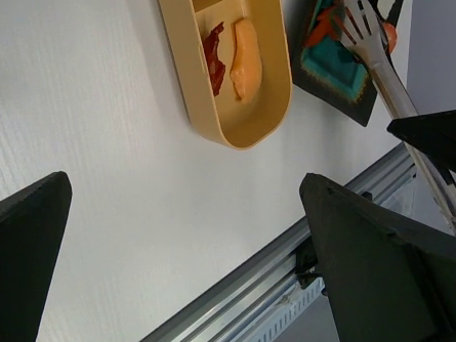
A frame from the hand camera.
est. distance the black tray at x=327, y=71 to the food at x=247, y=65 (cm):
14.9
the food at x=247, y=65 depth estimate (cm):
37.5
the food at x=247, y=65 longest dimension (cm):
7.8
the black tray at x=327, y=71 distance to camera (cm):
47.6
